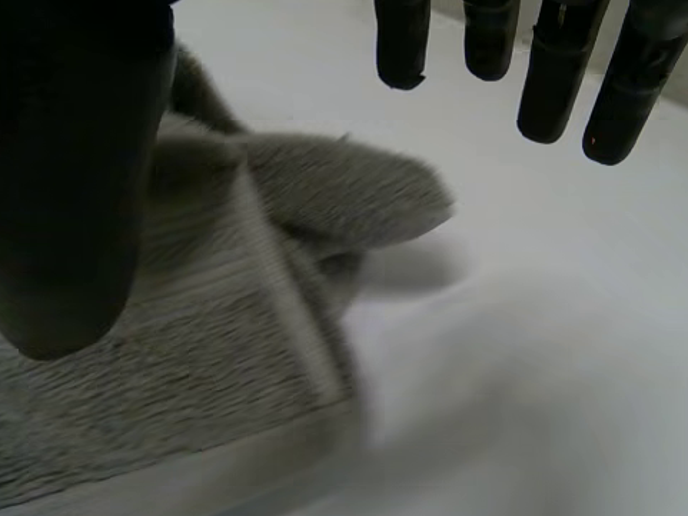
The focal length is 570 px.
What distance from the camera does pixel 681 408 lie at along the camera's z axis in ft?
0.841

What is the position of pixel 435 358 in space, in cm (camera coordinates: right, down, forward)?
(4.4, 4.8, 27.0)

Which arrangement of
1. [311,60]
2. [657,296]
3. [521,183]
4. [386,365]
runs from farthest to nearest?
[311,60] → [521,183] → [657,296] → [386,365]

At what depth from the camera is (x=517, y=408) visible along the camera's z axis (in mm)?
250

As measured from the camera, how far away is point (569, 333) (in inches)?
11.39

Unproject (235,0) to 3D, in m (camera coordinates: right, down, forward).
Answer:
(-0.147, -0.350, 0.784)

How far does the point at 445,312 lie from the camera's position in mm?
294

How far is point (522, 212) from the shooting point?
38.6 centimetres

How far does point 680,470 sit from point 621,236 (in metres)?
0.190

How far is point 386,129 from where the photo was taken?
1.635 ft

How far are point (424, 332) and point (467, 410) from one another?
0.161 ft

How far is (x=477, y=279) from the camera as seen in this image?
1.044 feet

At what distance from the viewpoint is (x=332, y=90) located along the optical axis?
565 millimetres

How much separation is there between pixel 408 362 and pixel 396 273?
0.065 m

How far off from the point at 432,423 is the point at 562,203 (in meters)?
0.236

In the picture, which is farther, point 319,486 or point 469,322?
point 469,322

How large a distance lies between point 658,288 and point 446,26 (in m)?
0.584

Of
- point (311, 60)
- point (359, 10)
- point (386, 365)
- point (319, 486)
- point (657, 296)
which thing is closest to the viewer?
point (319, 486)

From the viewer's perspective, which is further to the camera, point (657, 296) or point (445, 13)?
point (445, 13)

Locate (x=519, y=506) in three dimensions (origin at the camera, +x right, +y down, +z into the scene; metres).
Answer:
(0.069, 0.097, 0.213)

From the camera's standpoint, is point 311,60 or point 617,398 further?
point 311,60

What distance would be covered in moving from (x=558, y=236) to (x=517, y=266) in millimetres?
54

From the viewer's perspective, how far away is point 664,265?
0.358 meters
